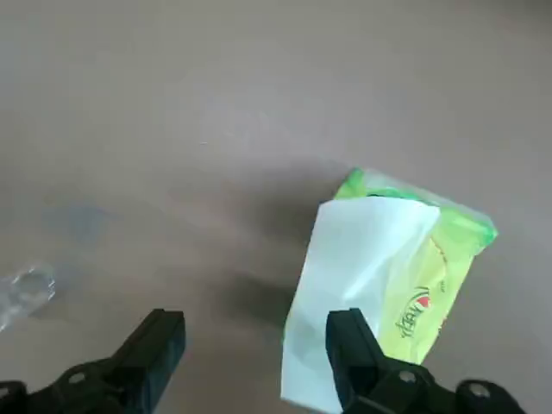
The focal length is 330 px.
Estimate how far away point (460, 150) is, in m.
0.248
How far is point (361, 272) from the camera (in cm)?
19.9
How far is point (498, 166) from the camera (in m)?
0.248
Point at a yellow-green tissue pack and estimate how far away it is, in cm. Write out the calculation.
Pixel: (393, 247)
Edges: (301, 274), (439, 328)
Span in pixels = √((439 − 301)² + (328 − 274)²) = 148 px
Actual span ≈ 9.4 cm
Distance from the camera = focal length × actual span ÷ span in pixels = 330 × 9.4 ÷ 148 = 21.0 cm
